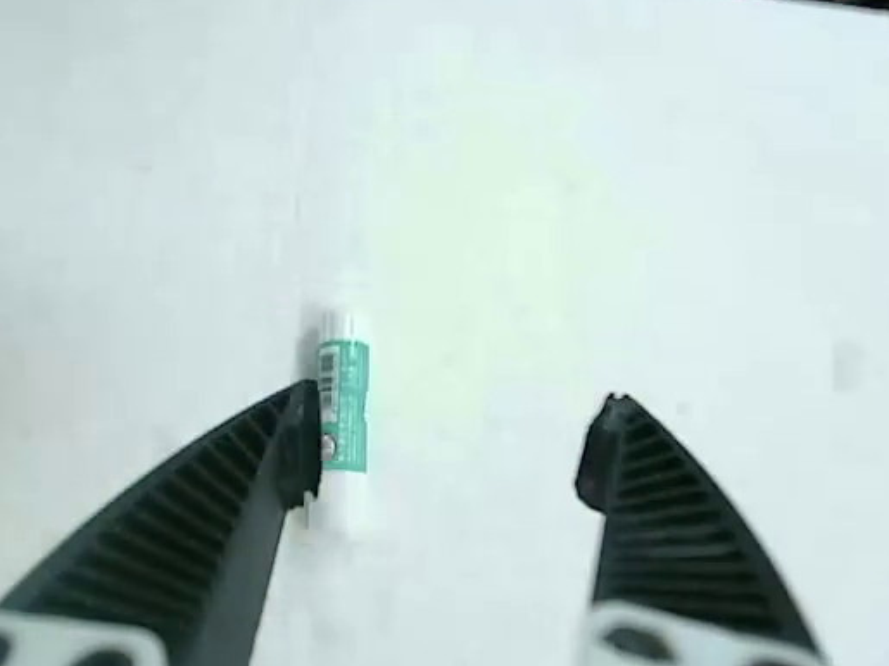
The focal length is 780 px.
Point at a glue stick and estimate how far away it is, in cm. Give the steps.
Position in the image: (346, 421)
Edges: (340, 533), (345, 313)
Size in the image = sqrt((345 - 340)^2 + (533 - 313)^2) = 220 px
True size ≈ 8.6 cm
Distance from the camera = focal length * true size / size in the image = 780 * 8.6 / 220 = 30.5 cm
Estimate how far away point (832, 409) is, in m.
0.376
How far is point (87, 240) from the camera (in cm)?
31.8
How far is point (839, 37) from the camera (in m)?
0.478
